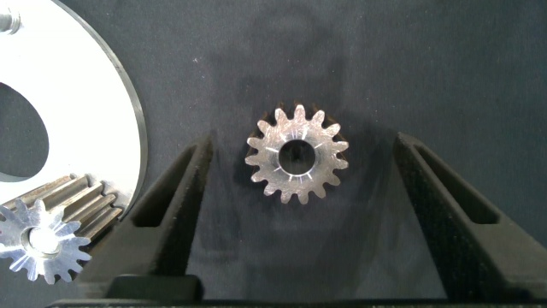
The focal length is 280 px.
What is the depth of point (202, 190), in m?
0.116
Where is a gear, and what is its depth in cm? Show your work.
Position in the image: (297, 161)
Endpoints: (265, 180), (332, 124)
Span in the image = sqrt((332 - 265)^2 + (180 - 124)^2) = 87 px
Physical span: about 3.7 cm
Distance from the camera = focal length * physical span / span in the image = 280 * 3.7 / 87 = 11.9 cm
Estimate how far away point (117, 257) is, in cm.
7.1
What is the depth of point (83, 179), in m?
0.133
